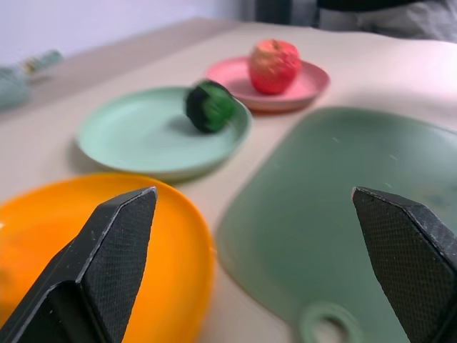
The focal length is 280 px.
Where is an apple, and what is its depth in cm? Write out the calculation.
Position in the image: (273, 66)
Endpoints: (275, 39), (275, 94)
Span in the image = 94 − 39 = 55 px
Real span ≈ 7.6 cm
Distance from the camera = focal length × real span / span in the image = 280 × 7.6 / 55 = 38.7 cm
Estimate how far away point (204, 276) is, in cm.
18.3
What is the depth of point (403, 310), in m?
0.07
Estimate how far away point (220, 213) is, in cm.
23.9
